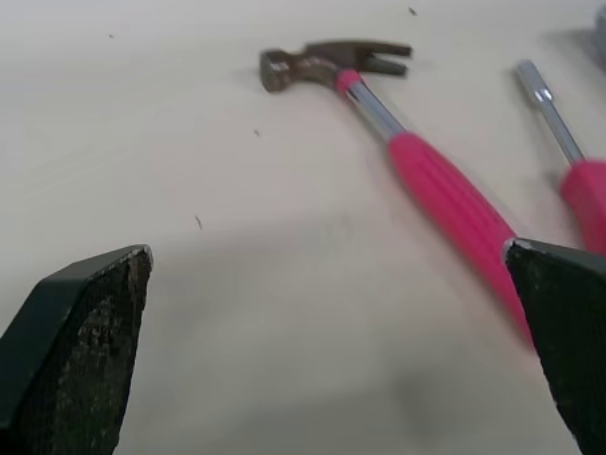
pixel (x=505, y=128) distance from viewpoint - 22.9 centimetres
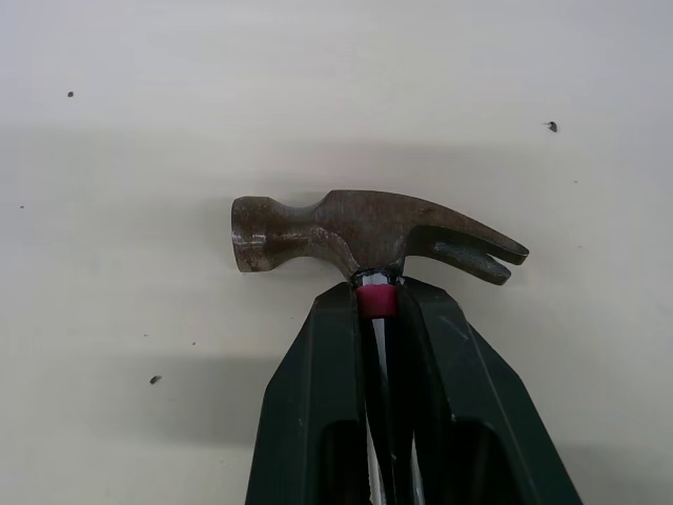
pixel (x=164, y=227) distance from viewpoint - 12.3 centimetres
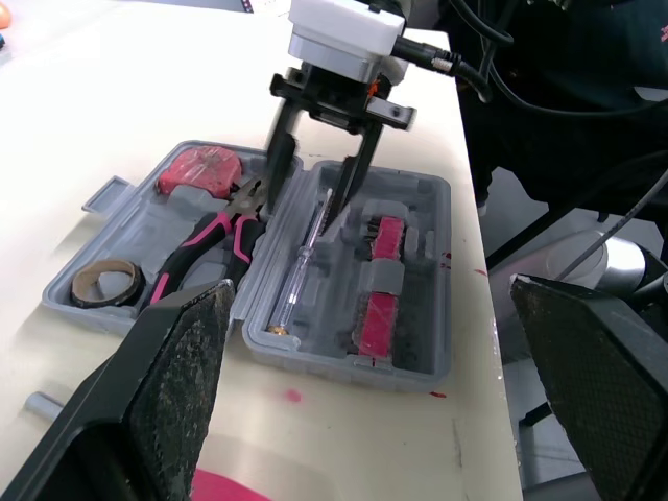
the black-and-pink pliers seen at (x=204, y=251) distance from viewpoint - 28.0 centimetres
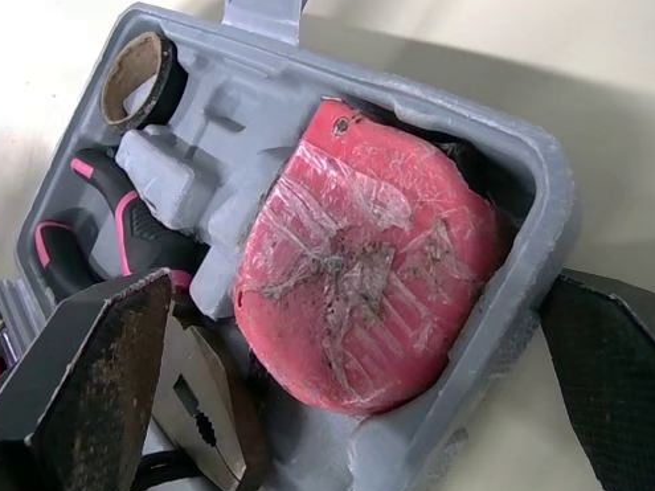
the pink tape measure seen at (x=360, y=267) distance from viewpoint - 10.1 centimetres
